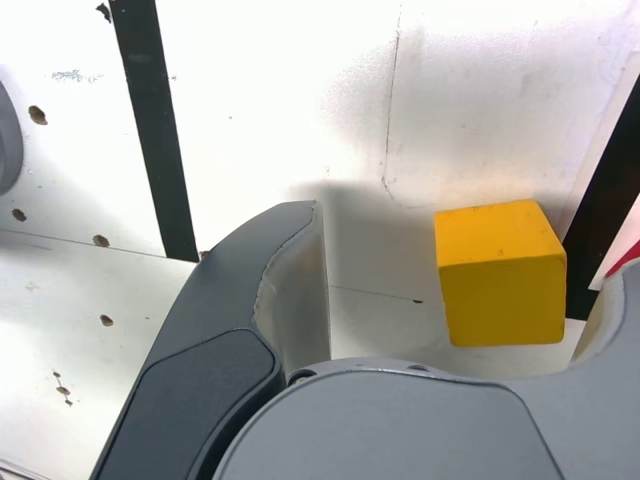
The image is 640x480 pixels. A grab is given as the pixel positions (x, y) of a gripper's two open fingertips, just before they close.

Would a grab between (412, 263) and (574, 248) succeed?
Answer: Yes

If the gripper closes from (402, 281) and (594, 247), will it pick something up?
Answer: Yes

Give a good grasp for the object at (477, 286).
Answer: [[412, 264], [575, 249]]

